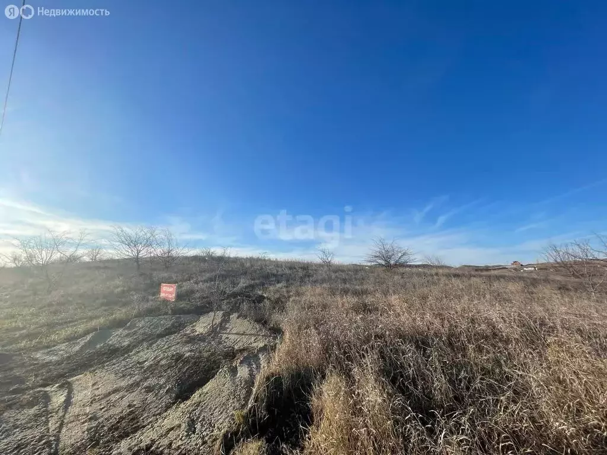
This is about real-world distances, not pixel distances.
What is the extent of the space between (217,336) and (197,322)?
1816 mm

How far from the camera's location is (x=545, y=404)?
2.39 m

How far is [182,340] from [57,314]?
7.15 metres

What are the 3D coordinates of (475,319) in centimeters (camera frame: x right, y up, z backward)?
(331, -176, -474)

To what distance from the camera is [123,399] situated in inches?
170

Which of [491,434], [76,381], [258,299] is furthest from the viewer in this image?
[258,299]

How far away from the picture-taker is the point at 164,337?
716cm

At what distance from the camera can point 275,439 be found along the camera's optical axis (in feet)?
9.82

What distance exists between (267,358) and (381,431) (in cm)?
325

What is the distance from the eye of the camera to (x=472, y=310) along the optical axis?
528 centimetres

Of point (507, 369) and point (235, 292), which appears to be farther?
point (235, 292)

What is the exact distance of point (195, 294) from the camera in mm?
12062

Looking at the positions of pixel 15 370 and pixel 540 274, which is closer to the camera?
pixel 15 370

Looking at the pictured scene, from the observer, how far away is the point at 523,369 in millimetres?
3090

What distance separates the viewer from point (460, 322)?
4613 mm

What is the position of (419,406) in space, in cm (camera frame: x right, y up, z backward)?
(136, -209, -289)

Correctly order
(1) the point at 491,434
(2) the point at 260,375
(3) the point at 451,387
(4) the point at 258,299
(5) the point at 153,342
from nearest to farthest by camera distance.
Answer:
(1) the point at 491,434 → (3) the point at 451,387 → (2) the point at 260,375 → (5) the point at 153,342 → (4) the point at 258,299

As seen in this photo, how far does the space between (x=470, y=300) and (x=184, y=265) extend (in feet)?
80.3

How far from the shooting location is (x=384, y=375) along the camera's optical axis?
11.1 ft

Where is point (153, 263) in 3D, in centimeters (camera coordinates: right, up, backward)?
(-1570, -382, -2589)

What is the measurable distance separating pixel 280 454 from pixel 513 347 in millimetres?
3535

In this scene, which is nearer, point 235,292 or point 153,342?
point 153,342

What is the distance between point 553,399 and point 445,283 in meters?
10.9
